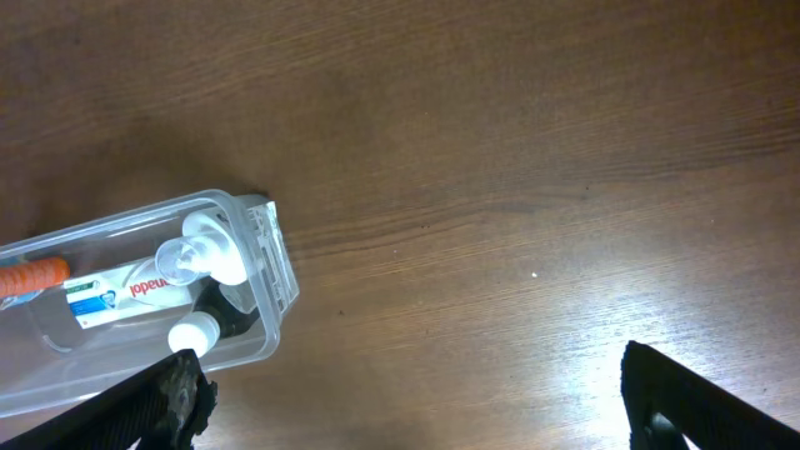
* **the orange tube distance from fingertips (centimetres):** 44
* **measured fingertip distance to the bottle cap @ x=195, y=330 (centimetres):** 24
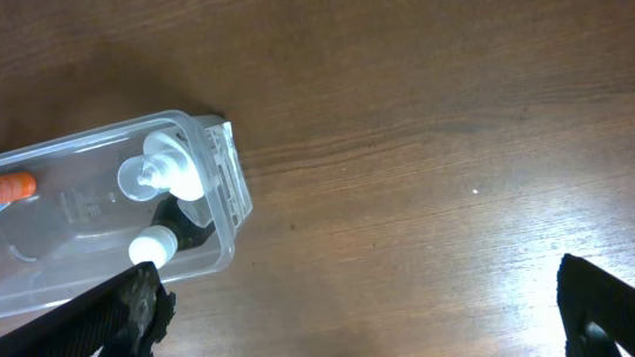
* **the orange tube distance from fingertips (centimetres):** 44
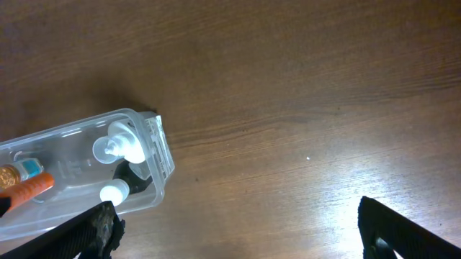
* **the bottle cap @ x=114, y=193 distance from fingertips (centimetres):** 24
